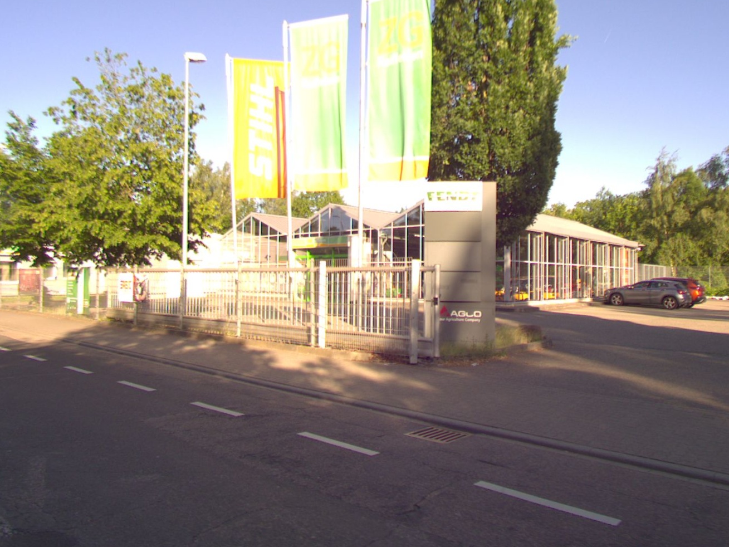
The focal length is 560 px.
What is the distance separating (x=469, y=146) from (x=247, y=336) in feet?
20.1

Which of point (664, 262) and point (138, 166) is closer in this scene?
point (138, 166)

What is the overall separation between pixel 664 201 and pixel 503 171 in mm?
46079

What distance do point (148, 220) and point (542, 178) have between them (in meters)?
11.2

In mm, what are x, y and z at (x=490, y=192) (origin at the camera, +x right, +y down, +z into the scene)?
(2643, -1658, 11555)

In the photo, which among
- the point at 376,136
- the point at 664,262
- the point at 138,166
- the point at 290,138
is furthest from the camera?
the point at 664,262

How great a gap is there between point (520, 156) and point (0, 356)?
997 centimetres

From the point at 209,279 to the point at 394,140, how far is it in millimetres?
5717

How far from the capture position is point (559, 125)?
1187 centimetres

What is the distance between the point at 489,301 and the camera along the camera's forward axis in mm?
11494

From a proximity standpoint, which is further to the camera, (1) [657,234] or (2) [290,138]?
(1) [657,234]

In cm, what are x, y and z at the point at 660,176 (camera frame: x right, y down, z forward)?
(2792, -889, 5138)

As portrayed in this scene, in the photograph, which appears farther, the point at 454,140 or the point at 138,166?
the point at 138,166

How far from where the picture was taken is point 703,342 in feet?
41.2

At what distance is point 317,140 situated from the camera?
1202 cm

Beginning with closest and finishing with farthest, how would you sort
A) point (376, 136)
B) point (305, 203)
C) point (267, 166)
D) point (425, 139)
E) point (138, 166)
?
point (425, 139) → point (376, 136) → point (267, 166) → point (138, 166) → point (305, 203)

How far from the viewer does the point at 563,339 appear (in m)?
13.0

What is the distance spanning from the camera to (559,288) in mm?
29409

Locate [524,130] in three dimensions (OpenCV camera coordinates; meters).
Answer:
(3.30, -2.85, 11.27)

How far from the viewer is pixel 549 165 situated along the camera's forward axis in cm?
1148

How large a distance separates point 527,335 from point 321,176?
5.70m

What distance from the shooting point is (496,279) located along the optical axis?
37.7ft

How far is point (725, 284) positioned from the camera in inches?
1737
